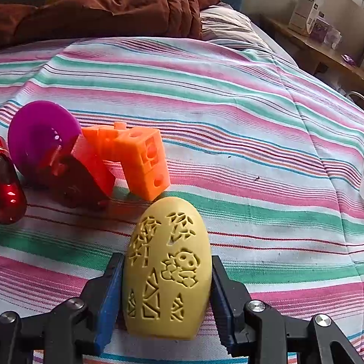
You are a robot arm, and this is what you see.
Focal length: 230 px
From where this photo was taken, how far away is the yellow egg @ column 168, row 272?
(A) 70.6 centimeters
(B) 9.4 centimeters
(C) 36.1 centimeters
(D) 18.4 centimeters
B
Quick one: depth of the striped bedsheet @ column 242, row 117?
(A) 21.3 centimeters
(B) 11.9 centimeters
A
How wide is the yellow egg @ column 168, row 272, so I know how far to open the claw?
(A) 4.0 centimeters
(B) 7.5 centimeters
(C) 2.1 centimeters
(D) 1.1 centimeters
A
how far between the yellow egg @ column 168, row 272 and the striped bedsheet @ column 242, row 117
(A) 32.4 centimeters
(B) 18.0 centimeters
B
